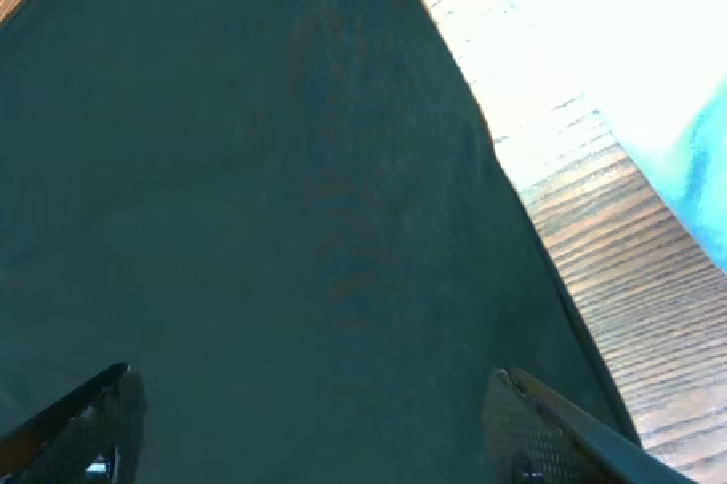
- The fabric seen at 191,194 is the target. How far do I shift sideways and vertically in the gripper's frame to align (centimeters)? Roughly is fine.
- It's 8cm left and 6cm down in the gripper's frame.
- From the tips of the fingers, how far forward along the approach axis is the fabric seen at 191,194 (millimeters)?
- 225mm or so.
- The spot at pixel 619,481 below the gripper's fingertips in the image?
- Yes.
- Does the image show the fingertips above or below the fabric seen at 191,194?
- In the image, the fingertips are below the fabric seen at 191,194.
